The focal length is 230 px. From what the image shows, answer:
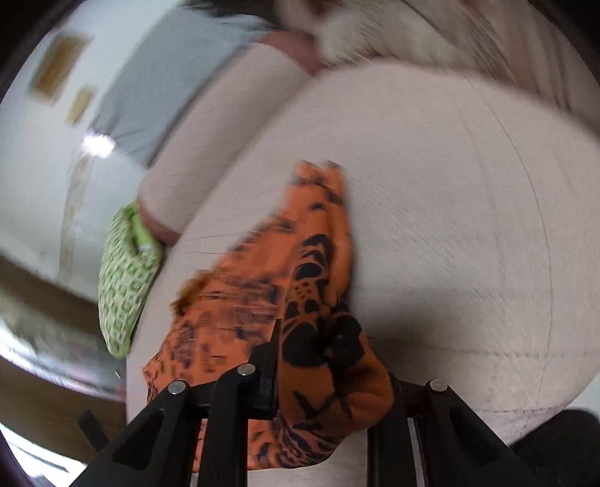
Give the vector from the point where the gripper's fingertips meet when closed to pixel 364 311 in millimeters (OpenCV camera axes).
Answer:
(43, -1, 31)

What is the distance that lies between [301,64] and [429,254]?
2.033 feet

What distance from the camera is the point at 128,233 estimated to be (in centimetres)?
64.1

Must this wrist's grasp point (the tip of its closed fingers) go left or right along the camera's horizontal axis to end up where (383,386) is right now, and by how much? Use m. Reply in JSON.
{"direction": "right", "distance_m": 0.025}

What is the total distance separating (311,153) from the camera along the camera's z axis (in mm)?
293

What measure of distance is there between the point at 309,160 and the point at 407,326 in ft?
0.803

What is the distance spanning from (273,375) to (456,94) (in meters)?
0.296

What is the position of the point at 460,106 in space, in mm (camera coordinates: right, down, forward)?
(159, -158, 152)

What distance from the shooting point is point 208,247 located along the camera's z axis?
415mm

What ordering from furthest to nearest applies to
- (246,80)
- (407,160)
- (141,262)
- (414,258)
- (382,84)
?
(141,262) → (246,80) → (382,84) → (407,160) → (414,258)

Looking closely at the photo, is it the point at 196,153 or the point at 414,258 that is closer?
the point at 414,258

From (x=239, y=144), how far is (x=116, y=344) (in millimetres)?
850

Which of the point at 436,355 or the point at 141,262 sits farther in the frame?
the point at 141,262

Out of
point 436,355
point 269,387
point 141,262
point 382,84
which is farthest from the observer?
point 141,262

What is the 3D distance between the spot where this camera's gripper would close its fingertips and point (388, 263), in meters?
0.078

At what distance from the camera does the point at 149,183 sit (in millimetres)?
607

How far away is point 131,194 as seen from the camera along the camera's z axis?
2.577 ft

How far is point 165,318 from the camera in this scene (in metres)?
0.463

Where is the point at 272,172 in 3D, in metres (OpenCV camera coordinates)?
(-0.050, -0.143, 0.350)

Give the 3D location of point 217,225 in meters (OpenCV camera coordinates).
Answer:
(-0.167, -0.071, 0.425)

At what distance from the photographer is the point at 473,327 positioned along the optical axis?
105mm

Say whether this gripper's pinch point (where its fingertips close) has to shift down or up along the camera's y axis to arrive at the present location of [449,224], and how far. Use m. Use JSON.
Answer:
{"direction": "up", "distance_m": 0.063}

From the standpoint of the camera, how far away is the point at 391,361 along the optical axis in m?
0.132

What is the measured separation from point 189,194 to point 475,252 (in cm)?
70.4

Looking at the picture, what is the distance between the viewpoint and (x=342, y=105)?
29.5 centimetres

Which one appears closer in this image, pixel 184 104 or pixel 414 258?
pixel 414 258

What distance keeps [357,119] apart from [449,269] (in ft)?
0.758
